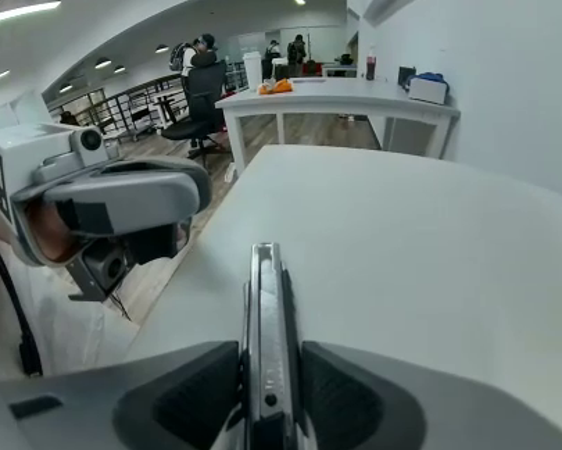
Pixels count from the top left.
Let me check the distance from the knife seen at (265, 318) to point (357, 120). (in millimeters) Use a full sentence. The distance from the knife seen at (265, 318) to point (357, 120) is 3733 mm.
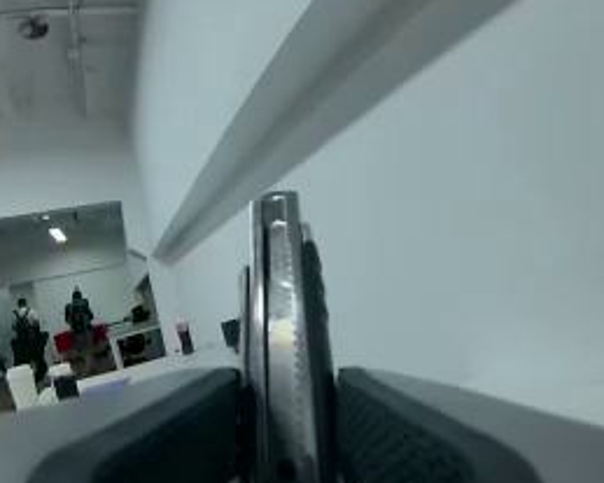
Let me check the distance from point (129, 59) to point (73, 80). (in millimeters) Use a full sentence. The distance from point (129, 59) to point (73, 80) is 767 mm.
